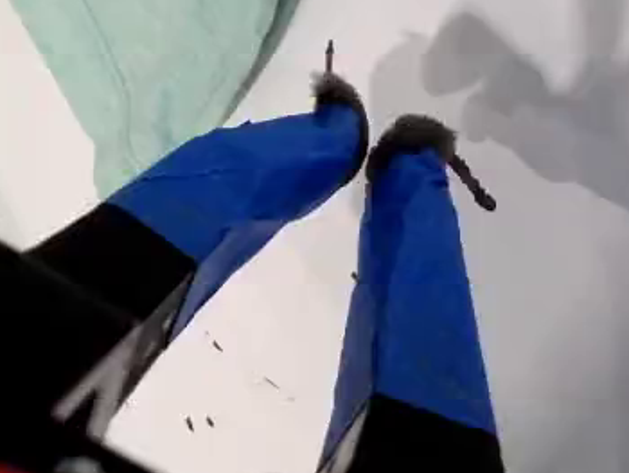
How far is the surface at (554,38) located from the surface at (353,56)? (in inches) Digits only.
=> 1.8
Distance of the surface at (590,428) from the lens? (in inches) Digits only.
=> 7.2
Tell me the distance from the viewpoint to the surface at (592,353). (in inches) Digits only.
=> 6.9
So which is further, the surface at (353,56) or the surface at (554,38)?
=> surface at (353,56)
